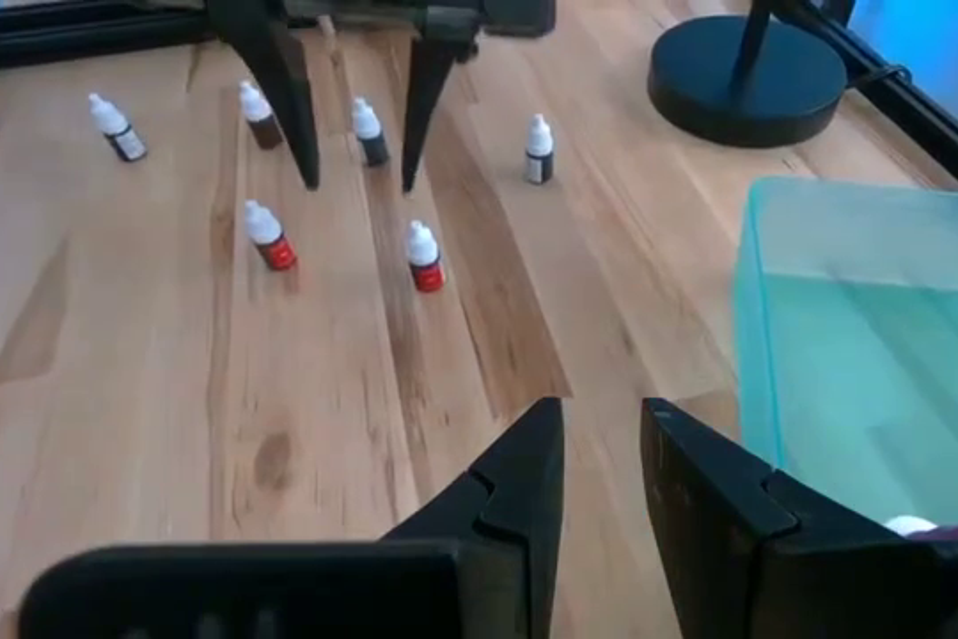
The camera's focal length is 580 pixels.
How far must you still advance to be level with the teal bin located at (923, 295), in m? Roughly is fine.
The teal bin located at (923, 295): 0.23 m.
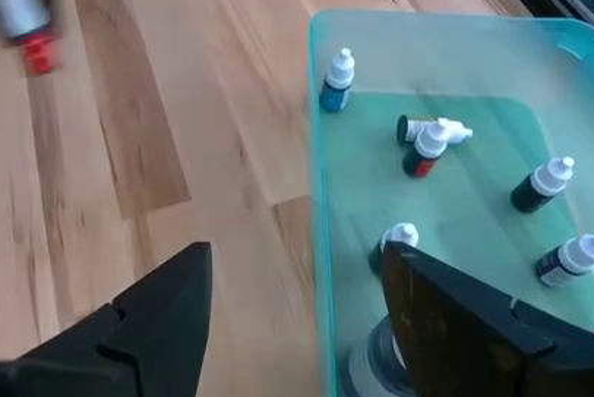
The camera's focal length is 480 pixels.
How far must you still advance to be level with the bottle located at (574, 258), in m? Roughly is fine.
The bottle located at (574, 258): 0.13 m.
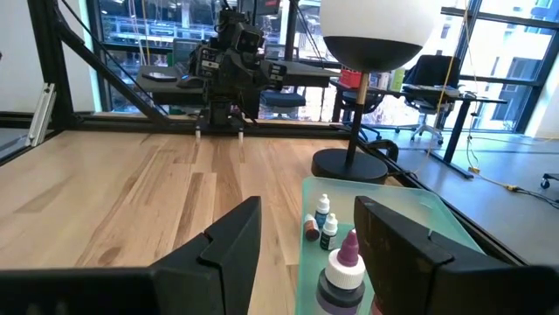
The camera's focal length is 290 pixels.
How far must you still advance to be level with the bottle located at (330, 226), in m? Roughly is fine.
The bottle located at (330, 226): 0.20 m.
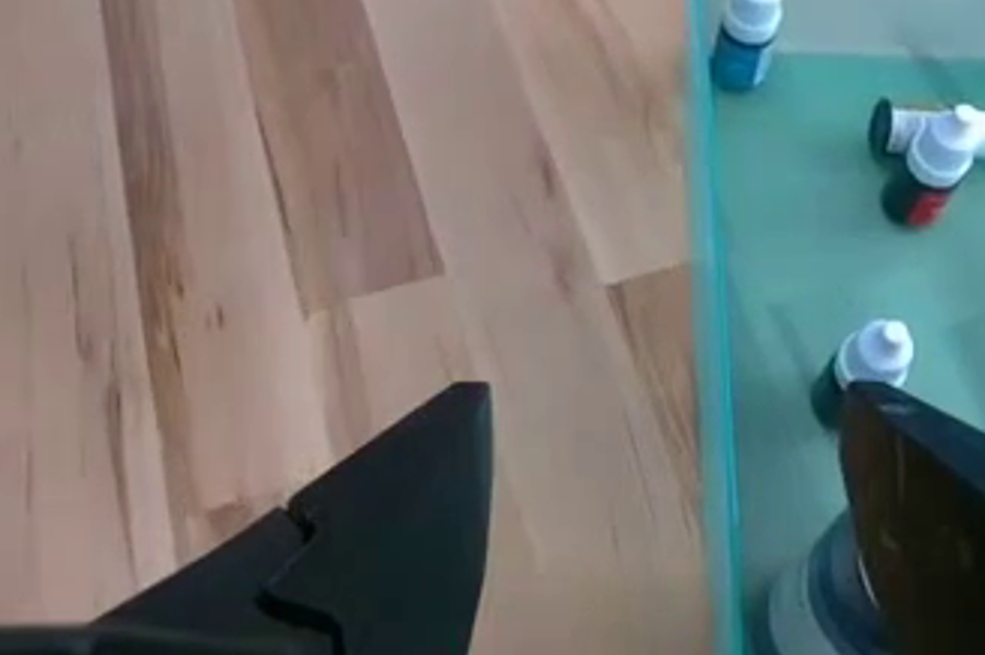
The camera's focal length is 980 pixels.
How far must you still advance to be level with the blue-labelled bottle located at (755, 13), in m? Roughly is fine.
The blue-labelled bottle located at (755, 13): 0.22 m.
